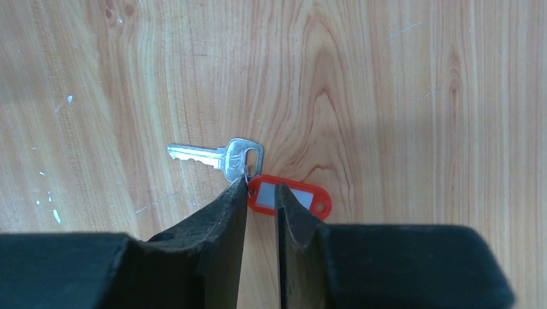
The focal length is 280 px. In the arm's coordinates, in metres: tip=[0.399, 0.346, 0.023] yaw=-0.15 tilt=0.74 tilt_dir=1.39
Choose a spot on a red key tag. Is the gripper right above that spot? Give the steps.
Red key tag: pixel (312, 196)
Where the gripper would land: (259, 184)
Error right in the picture ≈ 0.029 m
Error up in the picture ≈ -0.007 m
Picture right, in the arm's axes = (cos(yaw), sin(yaw)) = (cos(-0.15), sin(-0.15)) = (0.989, -0.149)
Picture up, in the arm's axes = (-sin(yaw), cos(yaw)) = (0.149, 0.989)
Move = error right · picture right + error up · picture up = 0.029 · (0.989, -0.149) + (-0.007) · (0.149, 0.989) = (0.028, -0.011) m
Target = tip + move = (0.399, 0.346) + (0.028, -0.011) = (0.427, 0.335) m
Distance to move = √(0.028² + (-0.011)²) = 0.030 m
Lined up (within 0.02 m)? 0.030 ≥ 0.02, so no
